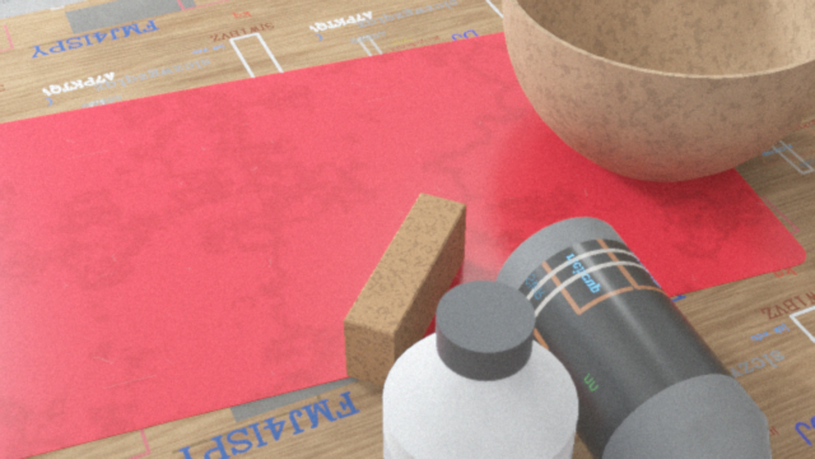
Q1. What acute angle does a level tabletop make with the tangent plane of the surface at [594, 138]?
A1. 67°.

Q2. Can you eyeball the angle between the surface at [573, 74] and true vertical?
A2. 3°.

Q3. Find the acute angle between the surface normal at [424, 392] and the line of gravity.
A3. 54°.

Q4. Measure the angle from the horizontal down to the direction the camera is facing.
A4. 42°.

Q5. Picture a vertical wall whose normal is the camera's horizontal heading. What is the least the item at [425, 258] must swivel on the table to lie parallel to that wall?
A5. 68°.

